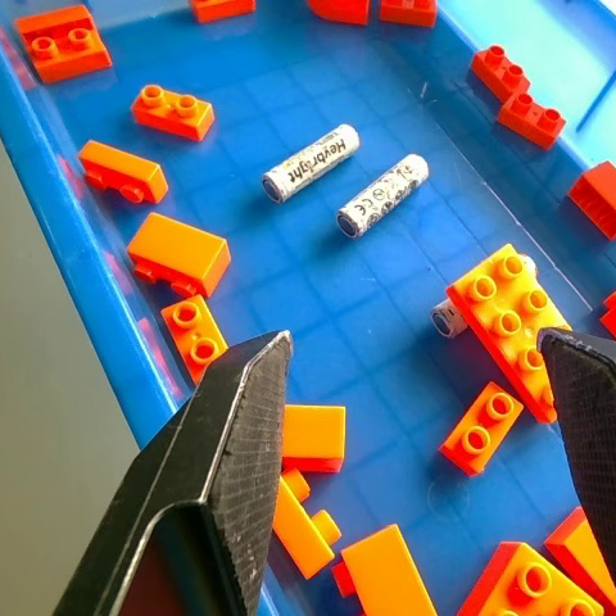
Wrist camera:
> Measured from the camera, what are the coordinates of the battery along x forward, y right, z down? Please use cm.
(22.2, -1.7, -7.0)
